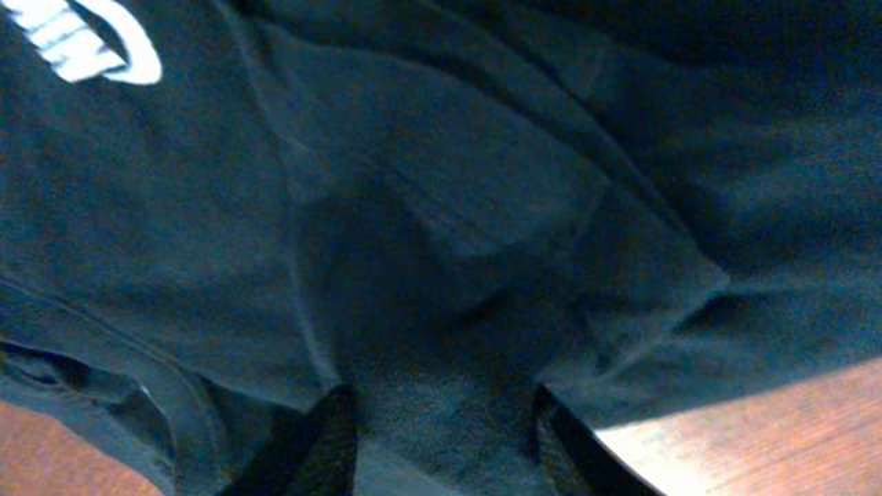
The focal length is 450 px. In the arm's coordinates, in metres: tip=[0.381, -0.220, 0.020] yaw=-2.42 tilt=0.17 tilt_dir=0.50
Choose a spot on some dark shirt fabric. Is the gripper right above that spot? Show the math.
Dark shirt fabric: pixel (455, 277)
Spot straight below the gripper: (443, 385)
Offset right in the picture ≈ 0.001 m
Offset up in the picture ≈ 0.021 m
Picture right, in the arm's axes = (cos(yaw), sin(yaw)) = (cos(-2.42), sin(-2.42)) = (-0.751, -0.661)
Picture up, in the arm's axes = (-sin(yaw), cos(yaw)) = (0.661, -0.751)
Move = offset right × picture right + offset up × picture up = 0.001 × (-0.751, -0.661) + 0.021 × (0.661, -0.751) = (0.013, -0.016) m
Goal = tip + move = (0.381, -0.220) + (0.013, -0.016) = (0.394, -0.236) m
Distance to move = √(0.013² + (-0.016)²) = 0.021 m
Lined up (within 0.02 m)? 0.021 ≥ 0.02, so no
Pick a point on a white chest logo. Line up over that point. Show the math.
White chest logo: pixel (97, 43)
Spot straight below the gripper: (443, 385)
Offset right in the picture ≈ -0.078 m
Offset up in the picture ≈ 0.071 m
Picture right, in the arm's axes = (cos(yaw), sin(yaw)) = (cos(-2.42), sin(-2.42)) = (-0.751, -0.661)
Picture up, in the arm's axes = (-sin(yaw), cos(yaw)) = (0.661, -0.751)
Move = offset right × picture right + offset up × picture up = -0.078 × (-0.751, -0.661) + 0.071 × (0.661, -0.751) = (0.106, -0.002) m
Goal = tip + move = (0.381, -0.220) + (0.106, -0.002) = (0.487, -0.222) m
Distance to move = √(0.106² + (-0.002)²) = 0.106 m
Already lined up (within 0.02 m)? 0.106 ≥ 0.02, so no
